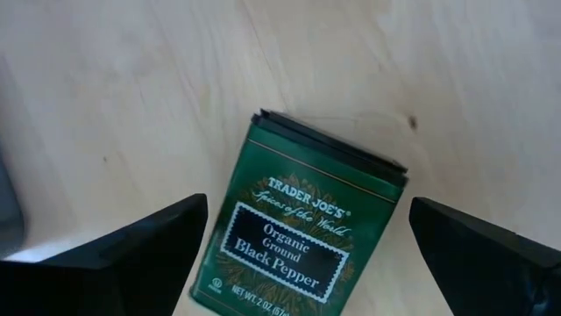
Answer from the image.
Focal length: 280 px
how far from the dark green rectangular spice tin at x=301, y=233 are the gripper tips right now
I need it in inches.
Roughly 0.6 inches

